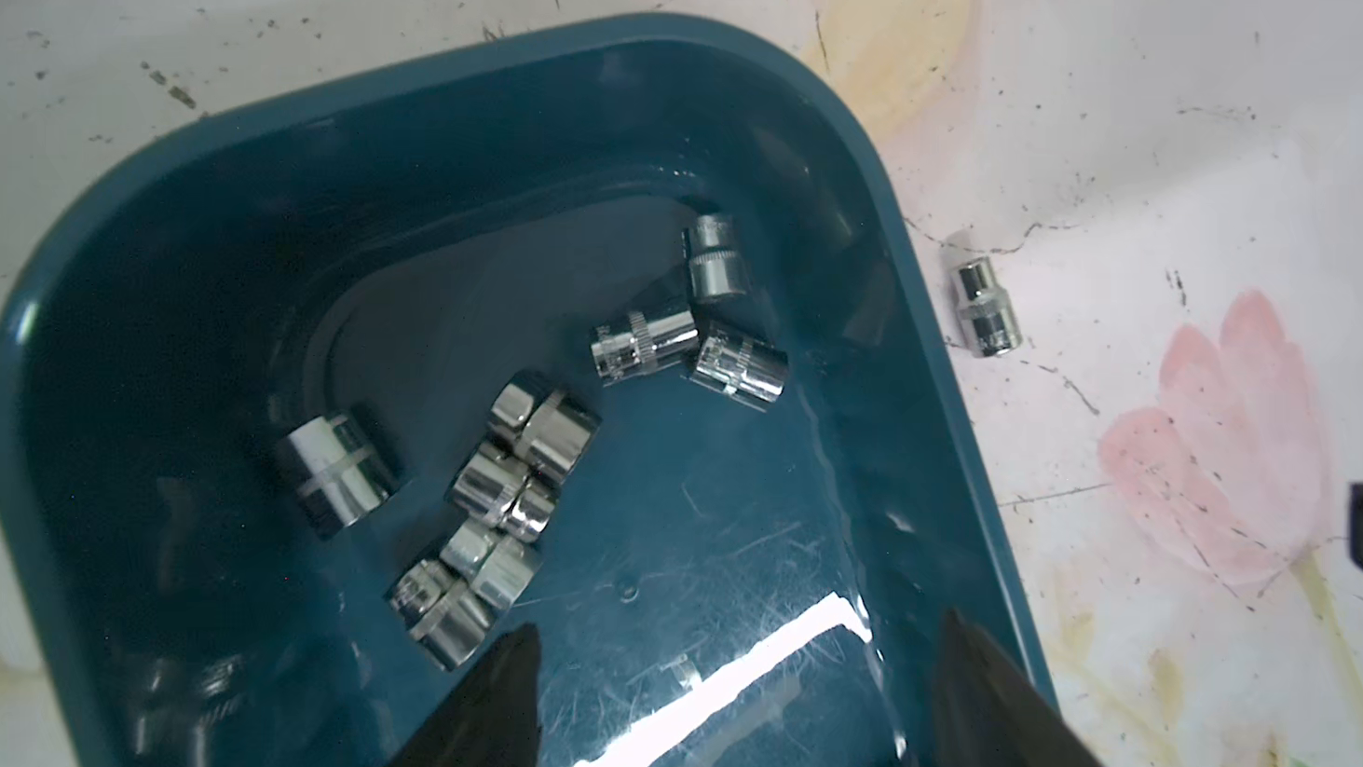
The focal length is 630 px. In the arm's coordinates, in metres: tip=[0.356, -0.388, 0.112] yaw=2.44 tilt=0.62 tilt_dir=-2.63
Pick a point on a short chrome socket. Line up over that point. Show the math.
Short chrome socket: pixel (333, 463)
Going straight down, the gripper lands at: (666, 527)
Offset right in the image ≈ -0.083 m
Offset up in the image ≈ 0.022 m
Image right, in the arm's axes = (cos(yaw), sin(yaw)) = (cos(2.44), sin(2.44)) = (-0.764, 0.645)
Image up, in the arm's axes = (-sin(yaw), cos(yaw)) = (-0.645, -0.764)
Move = offset right · image right + offset up · image up = -0.083 · (-0.764, 0.645) + 0.022 · (-0.645, -0.764) = (0.049, -0.070) m
Goal = tip + move = (0.356, -0.388) + (0.049, -0.070) = (0.405, -0.458) m
Distance to move = √(0.049² + (-0.070)²) = 0.085 m
Lined up already (within 0.02 m)? 0.085 ≥ 0.02, so no
